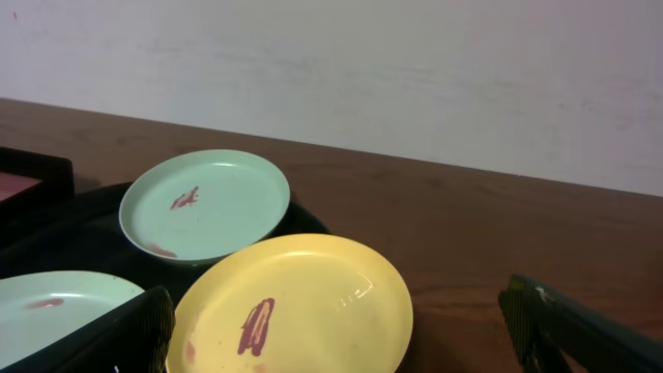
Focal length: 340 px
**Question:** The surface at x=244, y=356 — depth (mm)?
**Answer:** 242 mm

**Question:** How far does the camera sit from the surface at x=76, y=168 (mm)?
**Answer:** 476 mm

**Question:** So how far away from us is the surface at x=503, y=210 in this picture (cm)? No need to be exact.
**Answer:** 48 cm

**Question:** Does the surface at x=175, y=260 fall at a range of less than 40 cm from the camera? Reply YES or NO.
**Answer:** YES

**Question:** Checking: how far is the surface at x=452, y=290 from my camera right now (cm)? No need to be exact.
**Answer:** 34 cm

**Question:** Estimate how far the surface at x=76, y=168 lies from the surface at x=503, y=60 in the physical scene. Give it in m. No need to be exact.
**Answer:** 0.65 m

